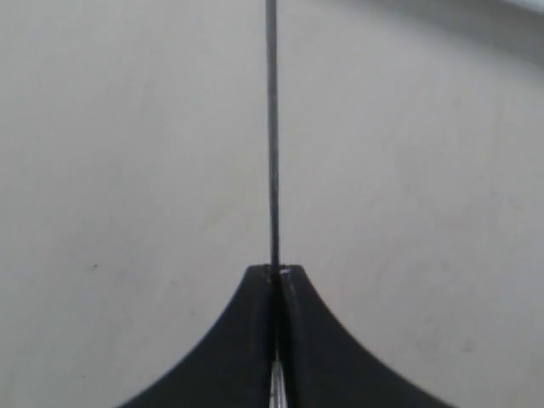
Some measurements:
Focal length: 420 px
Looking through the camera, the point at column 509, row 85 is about 15.8 centimetres away.
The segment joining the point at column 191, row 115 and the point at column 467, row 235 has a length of 13.3 centimetres.
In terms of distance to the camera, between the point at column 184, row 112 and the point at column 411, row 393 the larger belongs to the point at column 184, row 112.
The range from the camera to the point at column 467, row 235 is 16.0 centimetres.
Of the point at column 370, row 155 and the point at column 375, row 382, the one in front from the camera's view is the point at column 375, row 382.
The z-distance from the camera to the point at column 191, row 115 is 20.5 centimetres.
